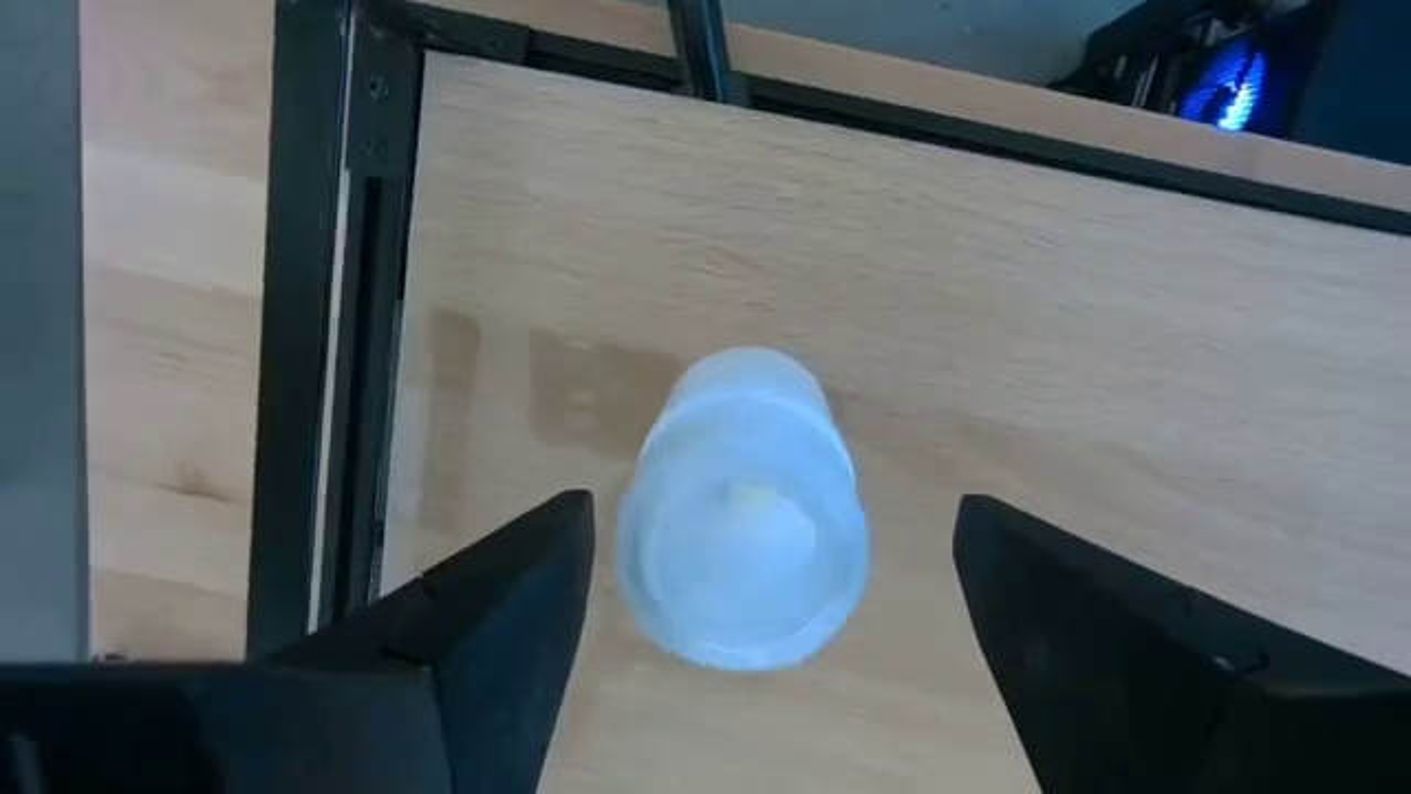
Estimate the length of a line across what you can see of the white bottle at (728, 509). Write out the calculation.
True size: about 2.9 cm
Edge pixels: (620, 509), (860, 509)
Apparent size = 860 - 620 = 240 px
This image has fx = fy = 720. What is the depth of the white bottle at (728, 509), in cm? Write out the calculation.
Distance from the camera = focal length * true size / apparent size = 720 * 2.9 / 240 = 8.7 cm
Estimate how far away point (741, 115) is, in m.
0.128
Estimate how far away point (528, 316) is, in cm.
13.9
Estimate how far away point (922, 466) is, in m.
0.141
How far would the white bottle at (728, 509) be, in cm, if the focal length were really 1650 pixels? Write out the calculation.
Distance from the camera = focal length * true size / apparent size = 1650 * 2.9 / 240 = 19.9 cm
